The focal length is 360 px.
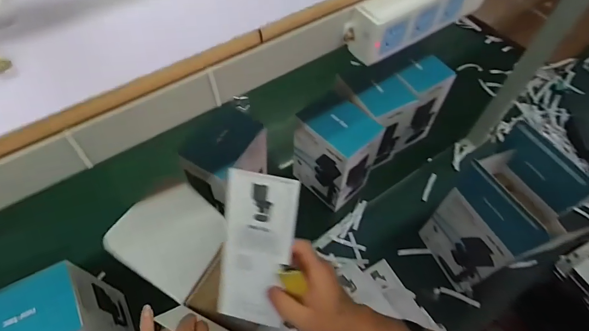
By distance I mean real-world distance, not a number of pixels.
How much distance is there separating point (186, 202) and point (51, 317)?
0.863 ft

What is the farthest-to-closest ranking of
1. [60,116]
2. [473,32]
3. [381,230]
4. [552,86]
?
[473,32], [552,86], [381,230], [60,116]

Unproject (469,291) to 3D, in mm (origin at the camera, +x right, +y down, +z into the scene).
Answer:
(372, 268, 761)

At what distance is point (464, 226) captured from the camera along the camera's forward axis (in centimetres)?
66.3

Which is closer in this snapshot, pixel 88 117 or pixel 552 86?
pixel 88 117

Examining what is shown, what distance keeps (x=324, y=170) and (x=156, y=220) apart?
0.362 meters

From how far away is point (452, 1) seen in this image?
0.361 meters

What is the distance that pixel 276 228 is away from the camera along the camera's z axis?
390 millimetres

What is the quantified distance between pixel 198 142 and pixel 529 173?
23.46 inches

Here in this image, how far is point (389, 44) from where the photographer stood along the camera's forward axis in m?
0.343

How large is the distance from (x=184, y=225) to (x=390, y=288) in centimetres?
46.3

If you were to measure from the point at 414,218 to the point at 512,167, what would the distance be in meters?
0.285

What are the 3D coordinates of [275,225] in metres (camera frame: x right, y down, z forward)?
(-0.021, 0.065, 0.389)

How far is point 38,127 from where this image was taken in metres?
0.234

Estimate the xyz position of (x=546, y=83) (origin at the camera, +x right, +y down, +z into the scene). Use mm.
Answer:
(783, -255, 1110)

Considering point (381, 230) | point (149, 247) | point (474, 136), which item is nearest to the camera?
point (149, 247)

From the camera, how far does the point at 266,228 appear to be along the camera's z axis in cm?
39.2

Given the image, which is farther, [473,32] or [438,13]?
[473,32]

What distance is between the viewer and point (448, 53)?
4.261ft

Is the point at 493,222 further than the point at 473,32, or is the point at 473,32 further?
the point at 473,32

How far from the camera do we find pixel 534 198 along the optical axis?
24.99 inches

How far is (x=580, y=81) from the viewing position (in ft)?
4.294

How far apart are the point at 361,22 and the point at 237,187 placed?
0.676ft
